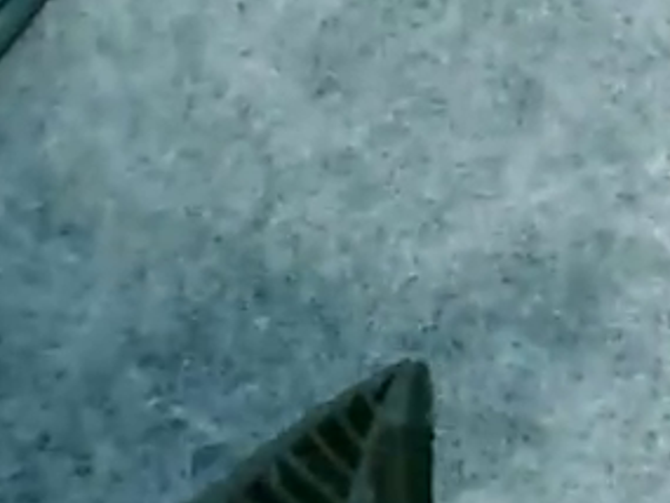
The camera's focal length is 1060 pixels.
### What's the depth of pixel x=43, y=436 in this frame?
about 6.3 in

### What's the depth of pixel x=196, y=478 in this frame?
about 6.2 in

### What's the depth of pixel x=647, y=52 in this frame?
about 7.0 in

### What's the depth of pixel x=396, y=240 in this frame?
about 6.6 in

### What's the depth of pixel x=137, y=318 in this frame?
about 6.5 in

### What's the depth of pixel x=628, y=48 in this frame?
about 7.0 in

